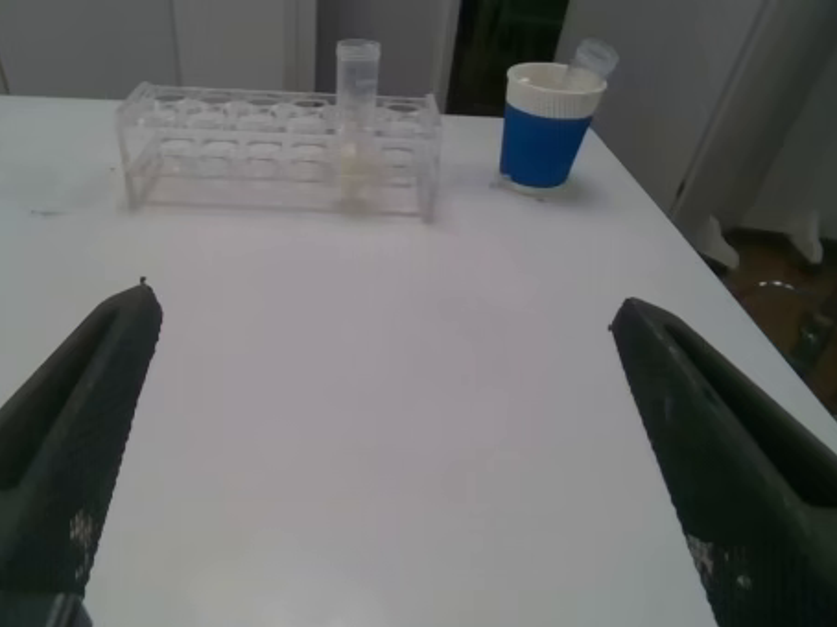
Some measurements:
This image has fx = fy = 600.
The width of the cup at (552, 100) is 64 mm.
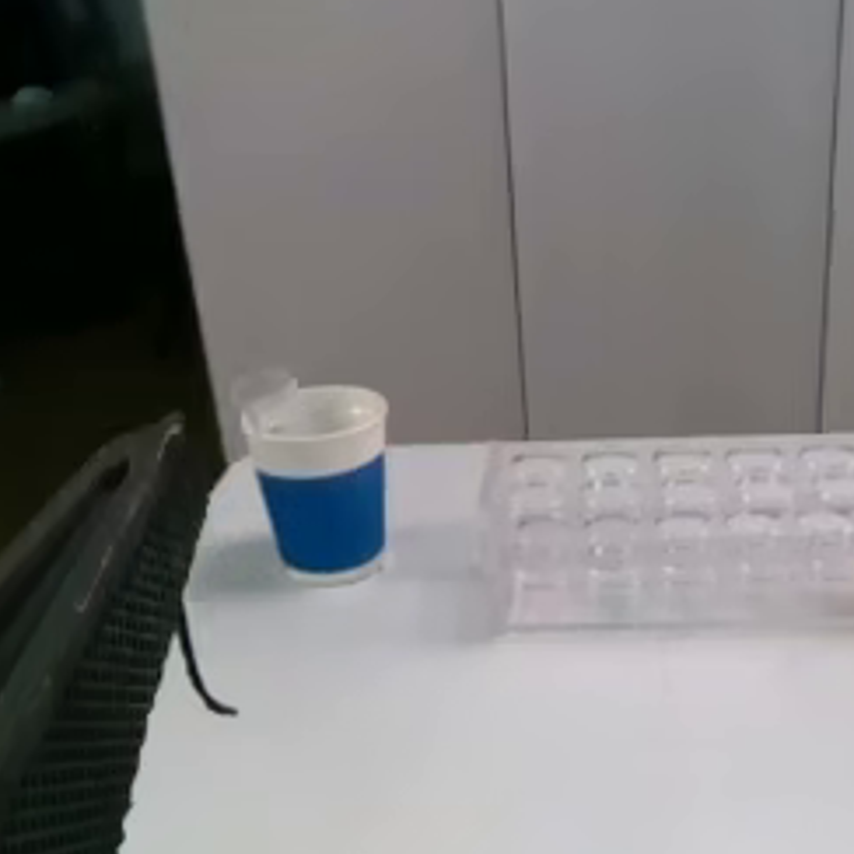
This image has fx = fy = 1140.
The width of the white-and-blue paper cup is 64 mm.
